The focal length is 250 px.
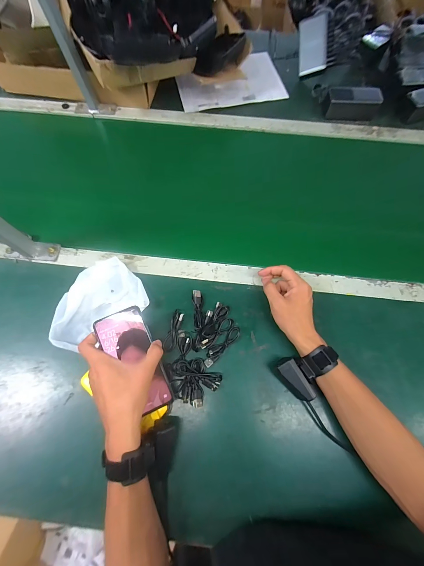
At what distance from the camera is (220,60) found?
1.875 ft

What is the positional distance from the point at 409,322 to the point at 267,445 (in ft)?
1.05

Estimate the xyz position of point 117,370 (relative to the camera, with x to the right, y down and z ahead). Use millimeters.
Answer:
(-129, 120, 337)

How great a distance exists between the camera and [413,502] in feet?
1.00

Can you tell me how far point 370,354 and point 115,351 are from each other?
429mm

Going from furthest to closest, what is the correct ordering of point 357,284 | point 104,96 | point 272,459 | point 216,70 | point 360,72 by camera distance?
point 360,72, point 104,96, point 216,70, point 357,284, point 272,459

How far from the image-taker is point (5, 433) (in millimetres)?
381

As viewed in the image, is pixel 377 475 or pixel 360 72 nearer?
pixel 377 475

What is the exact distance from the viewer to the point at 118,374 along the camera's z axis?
0.34 m

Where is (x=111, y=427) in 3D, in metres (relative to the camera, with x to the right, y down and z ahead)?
(-0.129, 0.185, 0.316)

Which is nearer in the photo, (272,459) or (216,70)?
(272,459)

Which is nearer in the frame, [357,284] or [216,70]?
[357,284]

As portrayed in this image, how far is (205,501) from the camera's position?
0.35m

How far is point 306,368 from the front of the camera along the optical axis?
387 mm

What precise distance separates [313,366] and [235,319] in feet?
0.48

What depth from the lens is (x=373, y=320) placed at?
43.9cm

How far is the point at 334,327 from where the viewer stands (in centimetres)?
45.3

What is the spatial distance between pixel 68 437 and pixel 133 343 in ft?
0.58

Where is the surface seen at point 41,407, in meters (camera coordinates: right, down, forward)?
(-0.275, 0.200, 0.397)

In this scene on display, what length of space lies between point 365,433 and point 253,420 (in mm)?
156

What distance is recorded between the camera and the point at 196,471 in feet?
1.22

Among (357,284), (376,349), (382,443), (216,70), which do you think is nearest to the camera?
(382,443)

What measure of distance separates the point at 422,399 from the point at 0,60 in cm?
117.3
